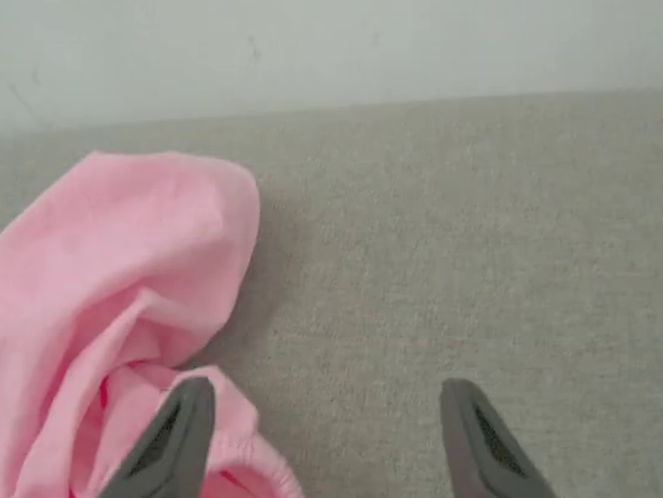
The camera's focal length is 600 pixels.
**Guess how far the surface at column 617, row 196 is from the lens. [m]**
roughly 0.285 m

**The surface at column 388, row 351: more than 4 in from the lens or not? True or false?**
true

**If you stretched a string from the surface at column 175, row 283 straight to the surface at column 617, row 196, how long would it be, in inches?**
roughly 8.2 in

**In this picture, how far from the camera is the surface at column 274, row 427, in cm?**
roughly 20.7 cm

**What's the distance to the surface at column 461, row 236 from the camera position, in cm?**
roughly 27.4 cm

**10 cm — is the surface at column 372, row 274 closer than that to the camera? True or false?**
false

